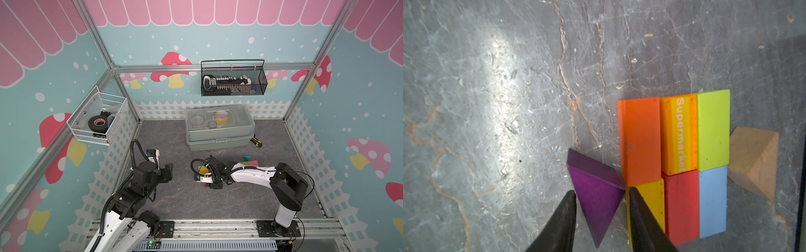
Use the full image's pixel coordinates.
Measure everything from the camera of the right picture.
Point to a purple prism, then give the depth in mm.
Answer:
(595,196), 86 mm

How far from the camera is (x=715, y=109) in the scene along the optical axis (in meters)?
0.111

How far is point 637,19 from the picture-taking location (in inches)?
4.15

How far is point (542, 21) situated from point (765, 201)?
0.271m

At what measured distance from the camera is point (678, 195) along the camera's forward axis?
0.115 m

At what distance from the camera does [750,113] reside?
0.137 metres

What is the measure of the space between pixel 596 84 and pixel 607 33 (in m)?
0.035

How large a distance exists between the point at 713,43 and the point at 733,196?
144 mm

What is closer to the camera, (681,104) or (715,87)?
(681,104)

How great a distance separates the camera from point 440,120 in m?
0.090

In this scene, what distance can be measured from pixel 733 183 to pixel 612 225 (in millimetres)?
129

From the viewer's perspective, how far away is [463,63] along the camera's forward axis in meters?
0.089

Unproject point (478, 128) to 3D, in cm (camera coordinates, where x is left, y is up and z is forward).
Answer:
(8.2, -0.4, 9.5)

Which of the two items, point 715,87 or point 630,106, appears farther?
point 715,87

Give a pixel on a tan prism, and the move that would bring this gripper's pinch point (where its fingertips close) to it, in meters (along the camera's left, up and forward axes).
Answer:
(752, 161), offset (-0.117, 0.022, 0.015)

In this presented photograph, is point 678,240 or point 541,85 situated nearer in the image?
point 541,85

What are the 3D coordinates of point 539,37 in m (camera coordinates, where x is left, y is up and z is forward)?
(0.042, 0.053, 0.095)

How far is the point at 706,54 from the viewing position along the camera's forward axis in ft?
0.393

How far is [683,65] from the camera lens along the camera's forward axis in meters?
0.117
